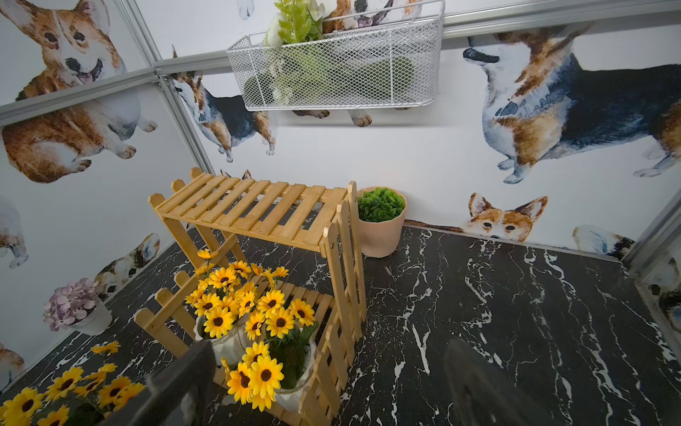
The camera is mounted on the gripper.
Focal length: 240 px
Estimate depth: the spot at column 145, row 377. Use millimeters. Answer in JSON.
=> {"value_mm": 459}
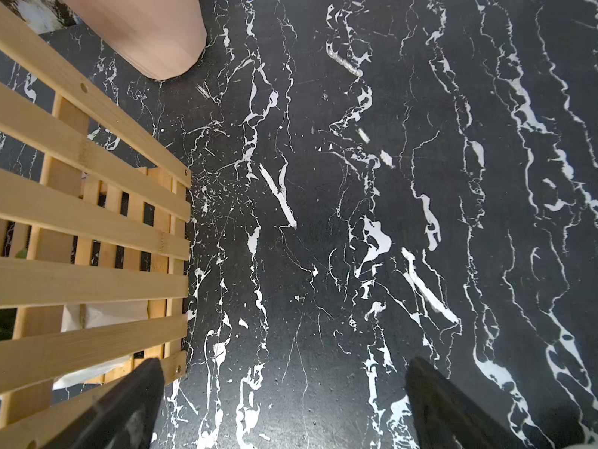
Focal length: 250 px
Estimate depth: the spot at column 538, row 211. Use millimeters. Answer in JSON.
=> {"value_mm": 242}
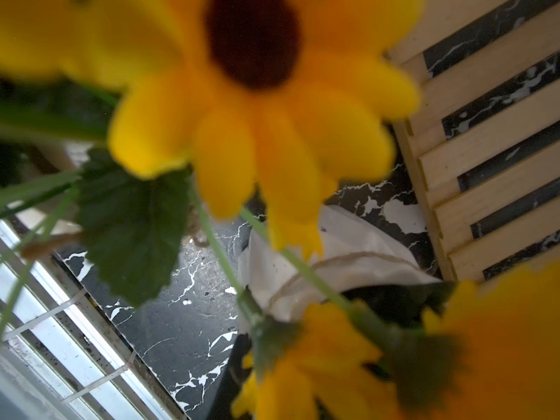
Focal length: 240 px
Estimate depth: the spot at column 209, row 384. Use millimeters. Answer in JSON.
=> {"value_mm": 183}
